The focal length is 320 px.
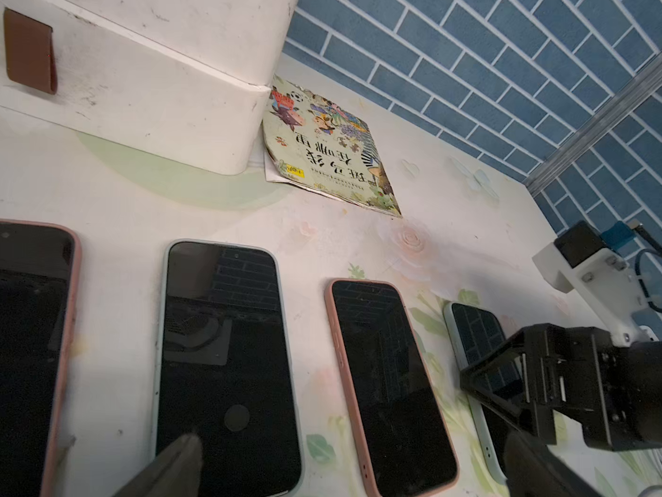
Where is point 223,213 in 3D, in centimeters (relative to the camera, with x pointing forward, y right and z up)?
(25.5, -8.2, 2.5)

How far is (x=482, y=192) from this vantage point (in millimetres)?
567

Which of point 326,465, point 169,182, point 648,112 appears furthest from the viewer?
point 648,112

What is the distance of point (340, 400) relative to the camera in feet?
0.682

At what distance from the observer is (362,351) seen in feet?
0.746

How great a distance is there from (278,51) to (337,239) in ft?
0.481

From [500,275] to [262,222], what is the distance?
32.1 cm

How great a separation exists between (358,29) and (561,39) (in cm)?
36.9

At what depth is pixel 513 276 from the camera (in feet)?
1.402

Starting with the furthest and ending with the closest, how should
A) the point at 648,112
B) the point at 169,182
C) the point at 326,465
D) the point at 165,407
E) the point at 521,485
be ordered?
the point at 648,112 → the point at 169,182 → the point at 326,465 → the point at 165,407 → the point at 521,485

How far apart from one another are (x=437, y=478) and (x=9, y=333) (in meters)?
0.241

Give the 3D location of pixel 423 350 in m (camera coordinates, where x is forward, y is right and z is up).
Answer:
(0.270, 0.081, -0.084)

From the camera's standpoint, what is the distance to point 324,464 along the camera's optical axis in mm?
182

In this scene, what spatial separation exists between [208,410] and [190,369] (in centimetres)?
2.2

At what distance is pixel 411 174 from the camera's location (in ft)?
1.492

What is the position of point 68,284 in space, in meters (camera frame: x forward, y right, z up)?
(0.172, -0.133, -0.017)

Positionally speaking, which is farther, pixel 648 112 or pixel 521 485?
pixel 648 112

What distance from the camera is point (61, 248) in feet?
0.593

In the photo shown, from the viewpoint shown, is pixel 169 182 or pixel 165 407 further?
pixel 169 182

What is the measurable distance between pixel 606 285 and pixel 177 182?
324 millimetres

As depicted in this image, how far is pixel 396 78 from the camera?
569mm

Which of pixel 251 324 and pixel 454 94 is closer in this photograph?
pixel 251 324

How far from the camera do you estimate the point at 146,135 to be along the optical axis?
249 mm
